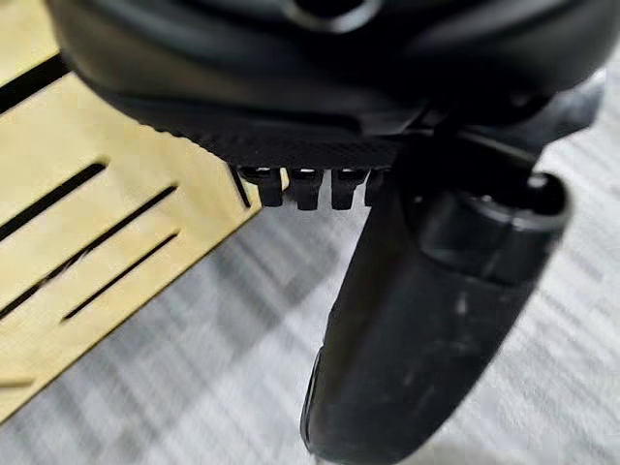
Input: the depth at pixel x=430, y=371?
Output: The camera is 6.7 centimetres from pixel x=430, y=371.
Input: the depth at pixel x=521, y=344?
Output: The camera is 63.3 centimetres from pixel x=521, y=344.
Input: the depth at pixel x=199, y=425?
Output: The camera is 53.7 centimetres from pixel x=199, y=425.
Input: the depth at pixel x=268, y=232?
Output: The camera is 69.0 centimetres from pixel x=268, y=232.
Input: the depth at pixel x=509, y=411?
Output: The camera is 57.6 centimetres from pixel x=509, y=411.
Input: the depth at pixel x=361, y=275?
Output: The camera is 6.6 centimetres from pixel x=361, y=275.
